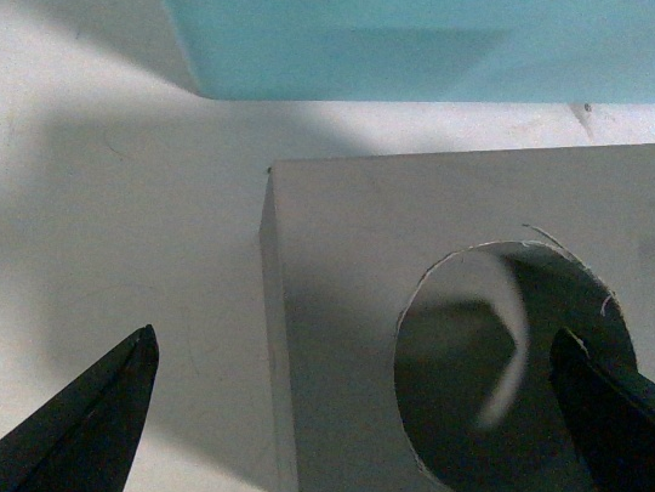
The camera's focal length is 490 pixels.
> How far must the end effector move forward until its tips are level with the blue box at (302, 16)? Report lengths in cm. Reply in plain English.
The forward offset of the blue box from the gripper's fingertips along the gripper's pointing direction is 5.1 cm.
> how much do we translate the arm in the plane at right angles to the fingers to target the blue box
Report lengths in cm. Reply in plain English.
The alignment correction needed for the blue box in the gripper frame is 0.8 cm left and 5.6 cm up.
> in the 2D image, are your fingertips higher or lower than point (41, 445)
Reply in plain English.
The fingertips are higher in the 2D image.
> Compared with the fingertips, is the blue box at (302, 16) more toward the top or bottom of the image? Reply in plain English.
The blue box at (302, 16) is nearer the top of the image than the fingertips.
